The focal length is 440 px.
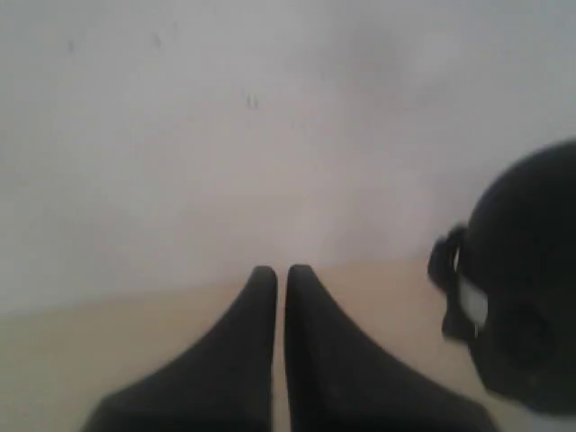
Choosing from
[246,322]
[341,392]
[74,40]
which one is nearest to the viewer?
[341,392]

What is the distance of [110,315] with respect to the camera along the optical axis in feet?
2.29

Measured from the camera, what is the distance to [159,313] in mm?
695

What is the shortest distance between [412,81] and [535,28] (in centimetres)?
16.0

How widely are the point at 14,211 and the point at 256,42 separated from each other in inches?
14.83

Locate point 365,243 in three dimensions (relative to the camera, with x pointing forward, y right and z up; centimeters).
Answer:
(70.0, 12.6, -7.5)

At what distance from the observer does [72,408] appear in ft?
1.82

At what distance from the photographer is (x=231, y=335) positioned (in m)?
0.08

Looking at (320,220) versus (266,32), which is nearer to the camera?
(266,32)

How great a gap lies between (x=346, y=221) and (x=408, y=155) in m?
0.13

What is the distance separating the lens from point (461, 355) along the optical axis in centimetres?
59.0

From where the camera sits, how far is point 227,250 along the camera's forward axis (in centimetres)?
66.1

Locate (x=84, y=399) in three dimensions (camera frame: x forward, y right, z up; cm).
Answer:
(56.7, -25.6, -25.7)

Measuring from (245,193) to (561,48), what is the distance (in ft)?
1.48

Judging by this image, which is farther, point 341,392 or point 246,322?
point 246,322

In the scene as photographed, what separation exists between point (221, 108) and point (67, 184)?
0.22 meters

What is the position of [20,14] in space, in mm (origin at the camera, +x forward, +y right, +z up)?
(468, -278, 190)

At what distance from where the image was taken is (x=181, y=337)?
2.119 feet

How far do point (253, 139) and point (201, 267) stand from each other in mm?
221

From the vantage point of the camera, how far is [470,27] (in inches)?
21.22

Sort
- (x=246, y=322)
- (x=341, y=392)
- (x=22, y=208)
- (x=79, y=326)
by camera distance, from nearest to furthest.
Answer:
(x=341, y=392) → (x=246, y=322) → (x=22, y=208) → (x=79, y=326)

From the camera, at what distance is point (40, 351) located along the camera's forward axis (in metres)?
0.64

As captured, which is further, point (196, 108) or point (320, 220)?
point (320, 220)
